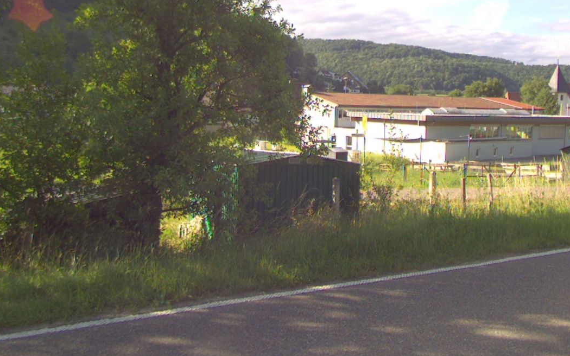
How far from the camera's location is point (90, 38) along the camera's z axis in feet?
22.9

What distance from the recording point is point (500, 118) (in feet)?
211

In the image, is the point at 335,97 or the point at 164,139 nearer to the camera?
the point at 164,139

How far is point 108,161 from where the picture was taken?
7196 mm

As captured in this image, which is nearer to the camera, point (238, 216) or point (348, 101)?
point (238, 216)

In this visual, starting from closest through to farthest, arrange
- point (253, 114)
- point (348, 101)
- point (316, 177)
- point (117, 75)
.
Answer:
point (117, 75)
point (253, 114)
point (316, 177)
point (348, 101)

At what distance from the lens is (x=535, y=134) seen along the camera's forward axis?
67.7 metres

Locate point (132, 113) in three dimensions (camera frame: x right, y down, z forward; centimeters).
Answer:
(-177, -72, 612)

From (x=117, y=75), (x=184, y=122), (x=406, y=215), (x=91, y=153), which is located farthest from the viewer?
(x=406, y=215)

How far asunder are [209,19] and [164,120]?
1.59 metres

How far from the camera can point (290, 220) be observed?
25.7ft

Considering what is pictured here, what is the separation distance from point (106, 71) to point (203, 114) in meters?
1.30

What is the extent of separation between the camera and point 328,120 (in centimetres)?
7444

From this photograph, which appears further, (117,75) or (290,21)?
(290,21)

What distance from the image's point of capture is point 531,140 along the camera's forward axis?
67530mm

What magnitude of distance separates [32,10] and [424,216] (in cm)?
580

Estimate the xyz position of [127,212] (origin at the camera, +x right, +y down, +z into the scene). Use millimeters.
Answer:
(-1896, 390, 6453)

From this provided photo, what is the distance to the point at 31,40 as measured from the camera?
6.67 meters

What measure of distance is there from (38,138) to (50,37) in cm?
147

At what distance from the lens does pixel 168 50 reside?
7375 mm

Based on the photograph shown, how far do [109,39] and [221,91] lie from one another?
1.65 m

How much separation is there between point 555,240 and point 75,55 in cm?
685

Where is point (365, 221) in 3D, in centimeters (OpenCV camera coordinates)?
(105, 54, 709)
